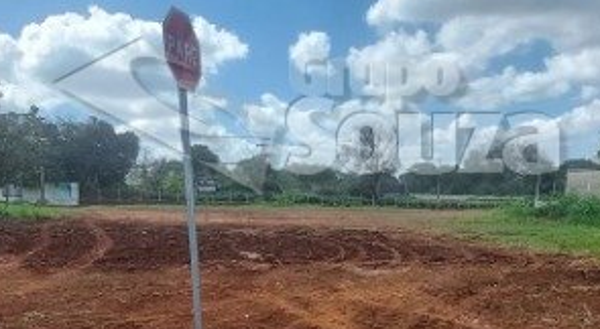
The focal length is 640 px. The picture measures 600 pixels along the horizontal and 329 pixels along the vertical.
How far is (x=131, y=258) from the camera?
505 inches

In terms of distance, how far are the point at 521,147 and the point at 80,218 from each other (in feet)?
71.2

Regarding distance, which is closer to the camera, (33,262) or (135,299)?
(135,299)

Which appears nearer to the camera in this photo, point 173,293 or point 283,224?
point 173,293

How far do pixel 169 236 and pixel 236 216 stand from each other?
13.5 meters

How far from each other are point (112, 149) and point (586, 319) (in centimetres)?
5596

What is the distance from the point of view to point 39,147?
4648 centimetres

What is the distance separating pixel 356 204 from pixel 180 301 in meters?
42.3

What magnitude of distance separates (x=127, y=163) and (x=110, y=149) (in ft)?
8.33

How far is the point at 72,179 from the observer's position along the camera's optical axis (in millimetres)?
56699

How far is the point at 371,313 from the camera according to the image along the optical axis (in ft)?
24.1

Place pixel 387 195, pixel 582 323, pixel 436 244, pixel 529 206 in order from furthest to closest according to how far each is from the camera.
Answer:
pixel 387 195
pixel 529 206
pixel 436 244
pixel 582 323

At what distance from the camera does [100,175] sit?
5833 cm

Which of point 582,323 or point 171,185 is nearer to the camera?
point 582,323

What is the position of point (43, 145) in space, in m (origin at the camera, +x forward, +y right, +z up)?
(50.84, -20.16, 1.58)

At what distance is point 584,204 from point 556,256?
15398 mm

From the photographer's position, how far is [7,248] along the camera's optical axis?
48.3 feet

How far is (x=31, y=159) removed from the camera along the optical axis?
38.9 m

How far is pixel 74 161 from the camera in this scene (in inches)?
2233

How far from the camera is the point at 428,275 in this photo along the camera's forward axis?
10729 millimetres

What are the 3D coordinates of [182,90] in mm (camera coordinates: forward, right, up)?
(4771, -879, 558)

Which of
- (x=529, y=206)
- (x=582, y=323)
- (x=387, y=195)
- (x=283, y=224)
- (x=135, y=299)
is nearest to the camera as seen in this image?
(x=582, y=323)

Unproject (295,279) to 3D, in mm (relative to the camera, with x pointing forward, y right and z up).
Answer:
(10074, -60, -1766)
